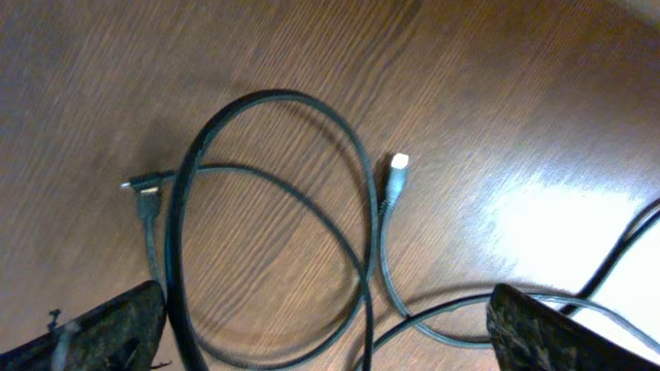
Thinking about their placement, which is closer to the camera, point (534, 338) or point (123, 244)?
point (534, 338)

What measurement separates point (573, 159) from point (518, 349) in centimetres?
21.9

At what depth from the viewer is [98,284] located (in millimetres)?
260

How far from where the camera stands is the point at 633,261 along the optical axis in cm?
25.1

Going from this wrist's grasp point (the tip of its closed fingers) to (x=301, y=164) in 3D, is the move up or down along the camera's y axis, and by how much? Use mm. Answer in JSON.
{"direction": "up", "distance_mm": 49}

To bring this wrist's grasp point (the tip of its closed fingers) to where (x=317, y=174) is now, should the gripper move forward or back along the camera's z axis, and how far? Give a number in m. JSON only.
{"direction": "forward", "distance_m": 0.155}

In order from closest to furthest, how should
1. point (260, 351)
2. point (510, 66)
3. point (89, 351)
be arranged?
point (89, 351) < point (510, 66) < point (260, 351)

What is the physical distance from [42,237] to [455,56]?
34.2cm

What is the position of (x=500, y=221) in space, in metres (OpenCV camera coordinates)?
(0.130, 0.028, 0.250)

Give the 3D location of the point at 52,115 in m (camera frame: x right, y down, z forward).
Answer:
(-0.208, -0.051, 0.251)

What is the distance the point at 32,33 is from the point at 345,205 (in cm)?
26.5

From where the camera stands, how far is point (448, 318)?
0.26 meters

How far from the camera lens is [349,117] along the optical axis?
24.6 centimetres

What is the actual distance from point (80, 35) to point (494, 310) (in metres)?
0.31

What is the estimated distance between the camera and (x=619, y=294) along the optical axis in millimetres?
254

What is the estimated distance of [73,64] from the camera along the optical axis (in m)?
0.25

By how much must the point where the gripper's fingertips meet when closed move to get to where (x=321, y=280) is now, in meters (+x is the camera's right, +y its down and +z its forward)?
(-0.005, 0.039, 0.162)

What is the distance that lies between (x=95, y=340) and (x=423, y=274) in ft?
0.74

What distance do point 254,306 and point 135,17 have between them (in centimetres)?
23.4

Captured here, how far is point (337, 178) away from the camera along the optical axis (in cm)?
25.0

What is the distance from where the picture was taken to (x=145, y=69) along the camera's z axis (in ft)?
0.81

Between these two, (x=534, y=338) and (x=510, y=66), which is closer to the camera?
(x=534, y=338)

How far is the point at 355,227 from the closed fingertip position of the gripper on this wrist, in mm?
159

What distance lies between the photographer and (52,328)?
10.33 inches

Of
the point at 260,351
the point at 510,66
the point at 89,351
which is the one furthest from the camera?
the point at 260,351

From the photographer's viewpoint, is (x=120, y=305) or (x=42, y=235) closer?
(x=120, y=305)

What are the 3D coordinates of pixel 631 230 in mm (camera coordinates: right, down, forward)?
(228, 35, 249)
